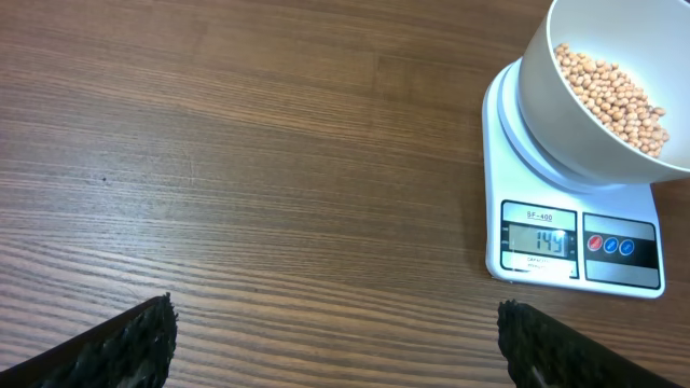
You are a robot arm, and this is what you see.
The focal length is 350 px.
Q1. What is the distance that the fingertips are from the white bowl at column 631, row 32? Answer in meters.
A1. Roughly 0.362 m

Q2. From the tips of the fingers, how far forward along the approach axis is the scale at column 574, row 236? Answer in meters.
A2. Roughly 0.167 m

Q3. How far left or right should I steer the arm to line up with the scale at column 574, row 236? Answer in meters.
A3. 0.185 m to the right

